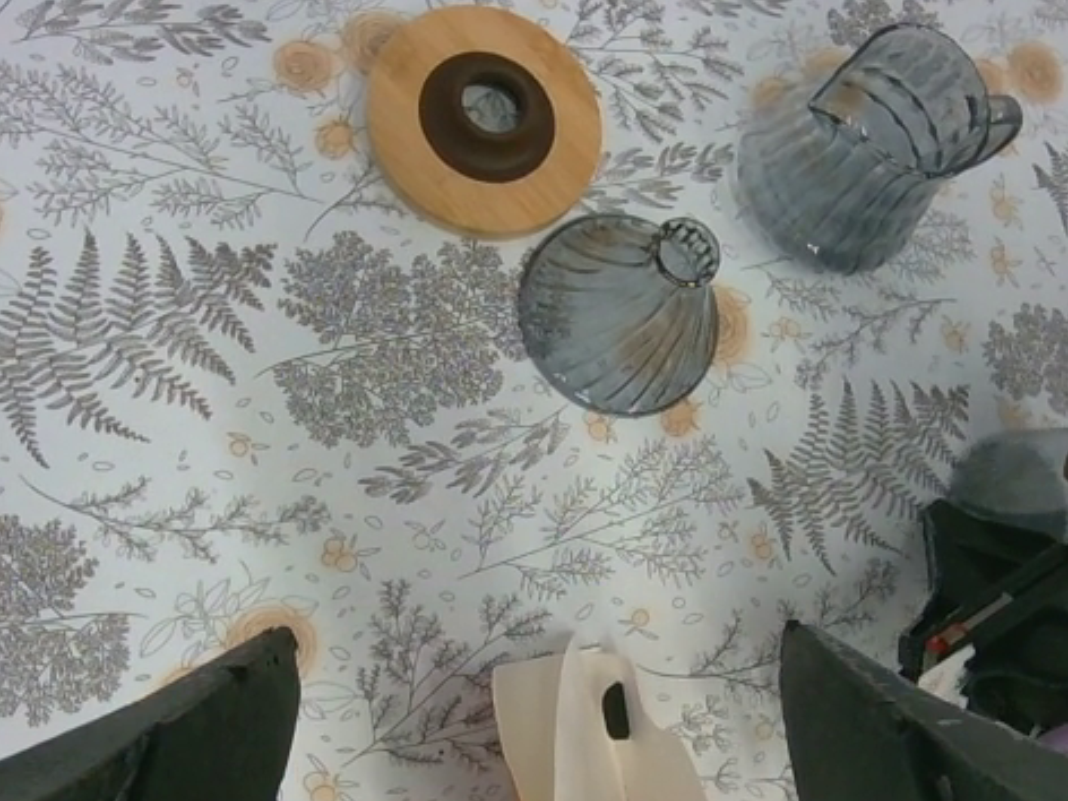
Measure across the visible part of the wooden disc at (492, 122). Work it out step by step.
Real size ≈ 11.8 cm
Edges: (369, 122), (600, 122)
Size in pixels = 600 - 369 = 231 px
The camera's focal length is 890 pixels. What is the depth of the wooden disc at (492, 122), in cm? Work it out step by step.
Distance from the camera = focal length · real size / size in pixels = 890 · 11.8 / 231 = 45.5 cm
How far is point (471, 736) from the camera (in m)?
0.42
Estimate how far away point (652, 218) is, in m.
0.47
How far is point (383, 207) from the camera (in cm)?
43.7
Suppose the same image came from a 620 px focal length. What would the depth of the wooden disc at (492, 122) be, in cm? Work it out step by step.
Distance from the camera = focal length · real size / size in pixels = 620 · 11.8 / 231 = 31.7 cm
